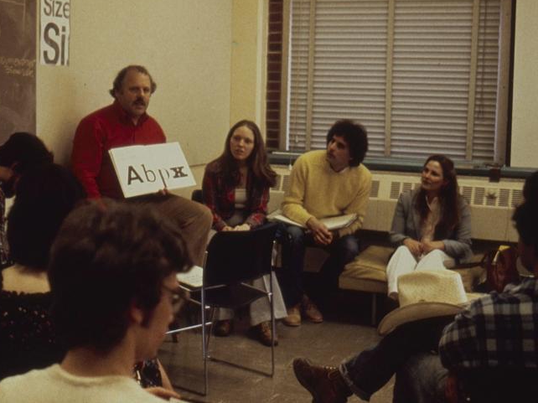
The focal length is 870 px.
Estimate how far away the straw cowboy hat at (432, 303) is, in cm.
338.9
